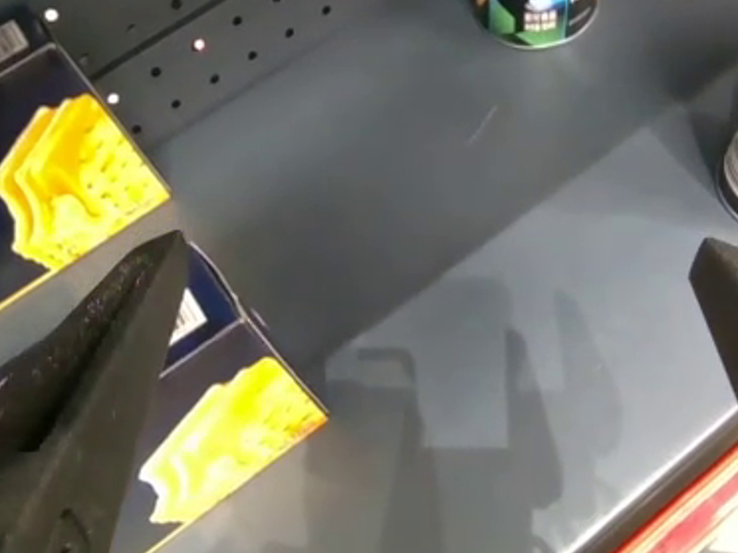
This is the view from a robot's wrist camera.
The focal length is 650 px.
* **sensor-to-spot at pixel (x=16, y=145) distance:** 28 cm
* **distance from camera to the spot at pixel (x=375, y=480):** 26 cm
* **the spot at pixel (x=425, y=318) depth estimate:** 29 cm
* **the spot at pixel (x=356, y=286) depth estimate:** 30 cm
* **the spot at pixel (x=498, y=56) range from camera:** 36 cm
